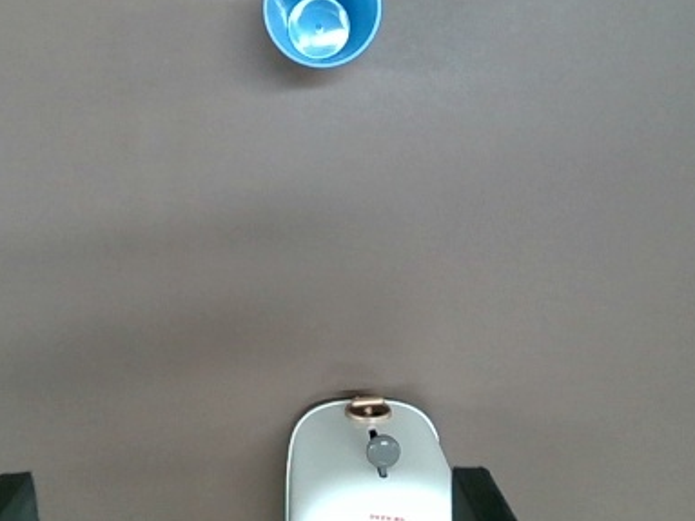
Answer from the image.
The spot at pixel (x=314, y=376) lies at roughly 0.645 m from the camera.
The camera is separated from the spot at pixel (x=195, y=264) by 0.618 m.
Measured from the camera, the spot at pixel (x=657, y=142) is 0.619 m away.
